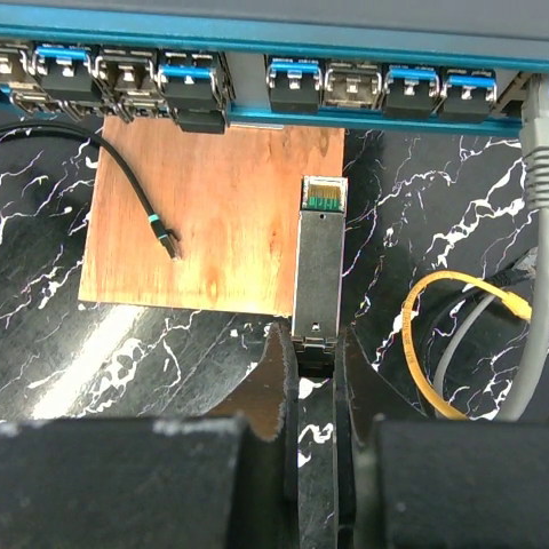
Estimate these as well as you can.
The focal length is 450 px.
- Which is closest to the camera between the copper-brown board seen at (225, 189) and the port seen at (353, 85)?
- Looks like the port.
